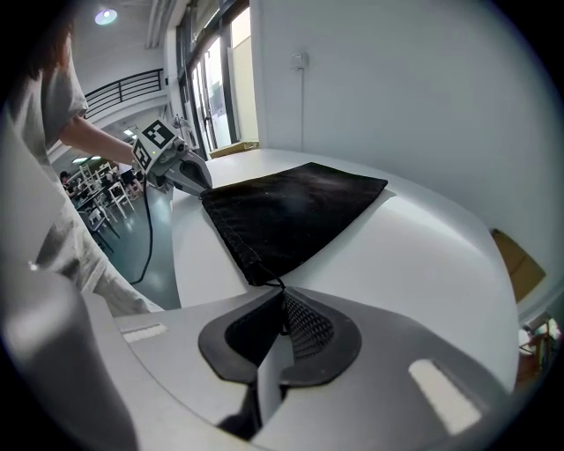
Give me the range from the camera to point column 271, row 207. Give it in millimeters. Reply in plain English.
215 mm, roughly.

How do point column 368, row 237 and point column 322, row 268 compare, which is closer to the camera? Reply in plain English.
Point column 322, row 268 is closer.

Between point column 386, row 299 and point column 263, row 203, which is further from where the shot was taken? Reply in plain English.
I think point column 263, row 203.

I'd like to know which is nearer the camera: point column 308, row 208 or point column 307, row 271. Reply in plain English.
Point column 307, row 271 is in front.

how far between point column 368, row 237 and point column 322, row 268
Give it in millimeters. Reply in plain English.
About 86 mm apart.

